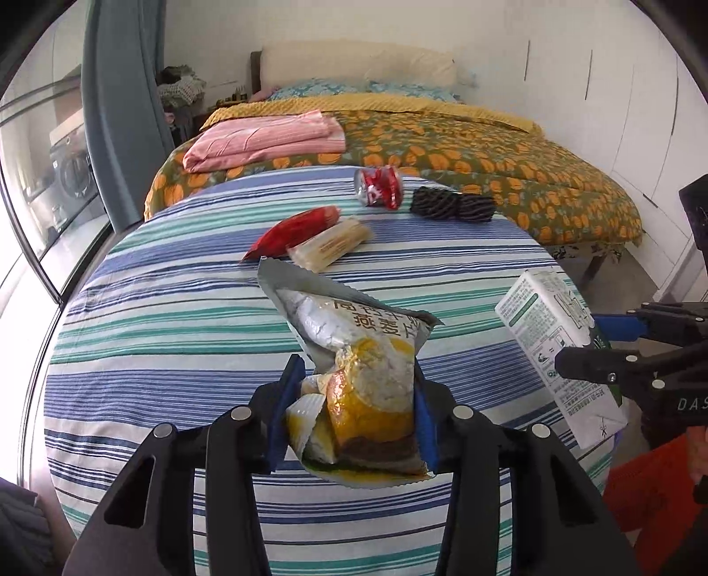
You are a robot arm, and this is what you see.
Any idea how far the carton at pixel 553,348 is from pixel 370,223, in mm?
259

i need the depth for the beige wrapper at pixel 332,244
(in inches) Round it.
10

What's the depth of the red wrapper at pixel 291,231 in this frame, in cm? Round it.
27

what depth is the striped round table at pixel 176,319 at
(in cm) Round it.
22

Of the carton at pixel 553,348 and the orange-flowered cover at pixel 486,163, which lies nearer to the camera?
carton

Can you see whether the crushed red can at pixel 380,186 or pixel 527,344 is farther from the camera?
crushed red can at pixel 380,186

